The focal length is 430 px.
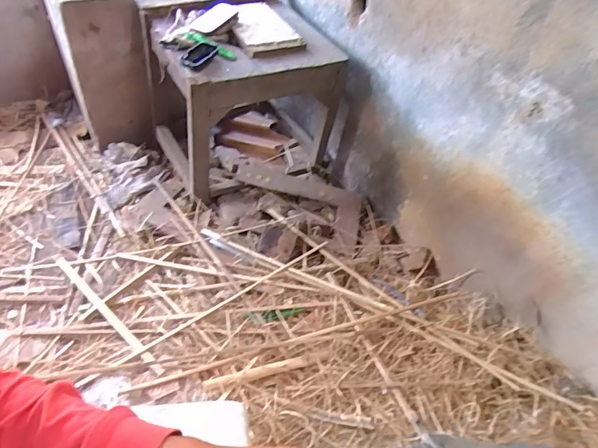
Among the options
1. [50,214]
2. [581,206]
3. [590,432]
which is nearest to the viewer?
[581,206]

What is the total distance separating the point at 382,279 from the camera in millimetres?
1149

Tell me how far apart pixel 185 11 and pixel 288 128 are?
1.757 ft

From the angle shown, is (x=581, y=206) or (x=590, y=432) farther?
(x=590, y=432)

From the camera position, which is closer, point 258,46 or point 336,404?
point 336,404

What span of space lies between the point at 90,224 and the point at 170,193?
23.1cm

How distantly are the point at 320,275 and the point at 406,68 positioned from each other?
551 millimetres

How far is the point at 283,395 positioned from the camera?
2.951 ft

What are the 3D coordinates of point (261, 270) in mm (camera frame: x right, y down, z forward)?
(-98, 118, 1096)

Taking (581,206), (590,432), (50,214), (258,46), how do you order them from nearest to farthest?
(581,206), (590,432), (258,46), (50,214)

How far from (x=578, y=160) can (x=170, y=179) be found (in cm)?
100.5

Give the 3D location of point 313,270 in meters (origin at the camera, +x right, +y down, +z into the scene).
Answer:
(0.036, 0.121, 1.129)

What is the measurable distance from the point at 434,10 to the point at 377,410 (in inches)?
32.87

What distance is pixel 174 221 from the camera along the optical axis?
1.173 m

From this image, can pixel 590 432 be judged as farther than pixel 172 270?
No

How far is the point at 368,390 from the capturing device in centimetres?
93.2

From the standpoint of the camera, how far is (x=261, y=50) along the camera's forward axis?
3.437 ft

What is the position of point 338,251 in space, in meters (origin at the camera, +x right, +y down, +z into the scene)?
(0.108, 0.074, 1.193)

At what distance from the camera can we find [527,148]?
0.835 m

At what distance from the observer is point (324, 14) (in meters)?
1.179

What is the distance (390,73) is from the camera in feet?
3.462

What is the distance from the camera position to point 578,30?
692 mm

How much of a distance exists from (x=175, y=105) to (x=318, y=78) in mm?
619
